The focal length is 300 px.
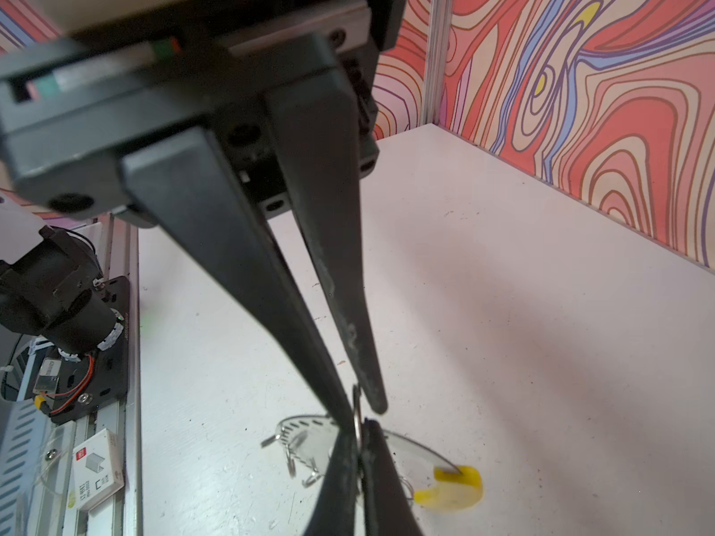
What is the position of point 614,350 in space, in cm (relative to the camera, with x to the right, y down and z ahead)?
(29.1, 8.8, 34.3)

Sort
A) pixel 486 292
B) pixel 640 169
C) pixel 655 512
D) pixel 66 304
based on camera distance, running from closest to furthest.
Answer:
pixel 655 512 < pixel 66 304 < pixel 486 292 < pixel 640 169

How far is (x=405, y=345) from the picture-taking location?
360 mm

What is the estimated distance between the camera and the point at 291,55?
0.213 ft

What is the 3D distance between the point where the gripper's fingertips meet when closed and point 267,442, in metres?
0.247

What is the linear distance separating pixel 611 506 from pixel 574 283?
243 millimetres

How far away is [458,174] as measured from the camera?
61.3cm

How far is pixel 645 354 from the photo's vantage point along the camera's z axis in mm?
338

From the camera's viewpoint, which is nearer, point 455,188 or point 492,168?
point 455,188

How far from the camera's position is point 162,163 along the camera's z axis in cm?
5.9

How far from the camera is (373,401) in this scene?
8.2 cm

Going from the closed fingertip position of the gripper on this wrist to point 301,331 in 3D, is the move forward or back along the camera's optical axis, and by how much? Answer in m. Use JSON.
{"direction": "back", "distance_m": 0.023}

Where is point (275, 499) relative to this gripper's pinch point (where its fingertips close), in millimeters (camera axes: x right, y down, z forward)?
(-71, 143, 172)

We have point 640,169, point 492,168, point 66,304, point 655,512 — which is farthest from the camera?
point 492,168

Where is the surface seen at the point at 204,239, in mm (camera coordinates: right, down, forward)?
(-32, -6, 63)

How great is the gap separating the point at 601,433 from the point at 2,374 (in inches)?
26.33

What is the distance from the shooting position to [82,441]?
30.7 cm

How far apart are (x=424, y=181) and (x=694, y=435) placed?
1.568ft

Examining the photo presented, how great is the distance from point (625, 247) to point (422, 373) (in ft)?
1.227

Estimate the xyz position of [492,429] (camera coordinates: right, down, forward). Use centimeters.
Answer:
(13.1, 14.8, 29.4)

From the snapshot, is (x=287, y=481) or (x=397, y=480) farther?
(x=287, y=481)

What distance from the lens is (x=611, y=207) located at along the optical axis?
20.53 inches

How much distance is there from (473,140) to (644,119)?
1.075ft

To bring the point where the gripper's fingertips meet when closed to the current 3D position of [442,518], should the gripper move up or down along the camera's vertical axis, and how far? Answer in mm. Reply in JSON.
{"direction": "down", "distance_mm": 146}

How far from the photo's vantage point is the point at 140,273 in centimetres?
47.0

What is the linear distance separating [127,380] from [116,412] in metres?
0.035

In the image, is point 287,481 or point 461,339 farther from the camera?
point 461,339
